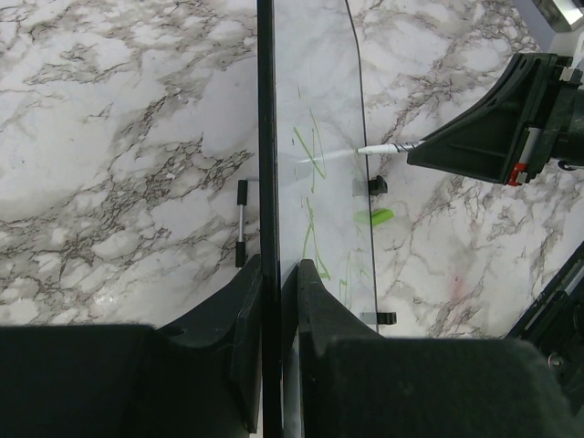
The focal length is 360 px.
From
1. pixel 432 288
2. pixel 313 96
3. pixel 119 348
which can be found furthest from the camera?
pixel 432 288

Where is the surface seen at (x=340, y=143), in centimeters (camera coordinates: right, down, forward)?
(3.4, -5.9, 26.3)

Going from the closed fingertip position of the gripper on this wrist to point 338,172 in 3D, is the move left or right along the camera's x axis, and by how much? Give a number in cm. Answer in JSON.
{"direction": "right", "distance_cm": 3.7}

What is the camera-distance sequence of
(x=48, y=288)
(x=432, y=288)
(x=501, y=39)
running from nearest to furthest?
(x=48, y=288), (x=432, y=288), (x=501, y=39)

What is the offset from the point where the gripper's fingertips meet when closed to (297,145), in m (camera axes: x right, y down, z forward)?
(0.008, -0.054, 0.011)

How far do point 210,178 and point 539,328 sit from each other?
49.0 centimetres

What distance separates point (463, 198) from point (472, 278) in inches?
4.29

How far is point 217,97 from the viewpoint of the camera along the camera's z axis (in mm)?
389

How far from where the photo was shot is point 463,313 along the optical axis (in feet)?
1.494

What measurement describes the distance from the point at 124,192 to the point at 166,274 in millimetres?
88

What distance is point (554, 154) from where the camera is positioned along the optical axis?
28.3 cm

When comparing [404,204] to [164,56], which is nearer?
[164,56]

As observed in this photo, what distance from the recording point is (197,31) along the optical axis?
39.4cm

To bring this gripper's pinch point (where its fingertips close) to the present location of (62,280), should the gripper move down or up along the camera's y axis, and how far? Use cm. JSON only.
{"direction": "down", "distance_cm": 3.2}

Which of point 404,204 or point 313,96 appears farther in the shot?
point 404,204

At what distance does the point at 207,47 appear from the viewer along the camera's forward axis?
0.394m

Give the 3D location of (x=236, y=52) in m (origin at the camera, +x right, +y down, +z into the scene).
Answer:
(-0.066, -0.195, 0.406)

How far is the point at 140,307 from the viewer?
32.8 cm

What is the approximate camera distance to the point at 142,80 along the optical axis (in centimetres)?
36.4

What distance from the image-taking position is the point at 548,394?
3.1cm

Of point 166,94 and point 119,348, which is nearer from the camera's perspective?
point 119,348

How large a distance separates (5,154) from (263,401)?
33.9cm

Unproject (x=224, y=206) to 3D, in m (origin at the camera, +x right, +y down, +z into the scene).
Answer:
(-0.073, -0.017, 0.371)

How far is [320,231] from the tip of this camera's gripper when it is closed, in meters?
0.045

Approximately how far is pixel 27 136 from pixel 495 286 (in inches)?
22.28

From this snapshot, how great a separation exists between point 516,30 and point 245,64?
48.8cm

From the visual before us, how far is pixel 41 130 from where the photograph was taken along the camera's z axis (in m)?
0.325
